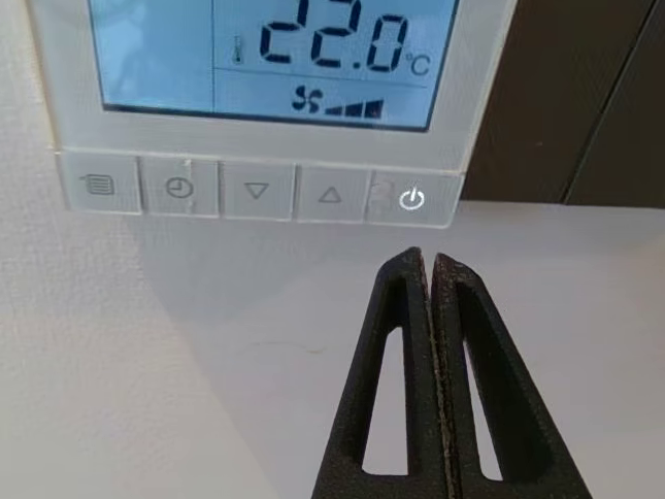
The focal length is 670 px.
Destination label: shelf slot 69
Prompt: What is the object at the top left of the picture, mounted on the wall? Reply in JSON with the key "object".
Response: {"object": "thermostat"}

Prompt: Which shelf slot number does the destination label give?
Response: The label gives shelf slot 69.

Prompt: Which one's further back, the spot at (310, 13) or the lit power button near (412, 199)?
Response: lit power button near (412, 199)

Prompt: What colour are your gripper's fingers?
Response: Black

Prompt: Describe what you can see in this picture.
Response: Your dark gripper fingers point up towards a white wall thermostat with a backlit screen and a row of buttons, with a dark brown panelled surface to the right.

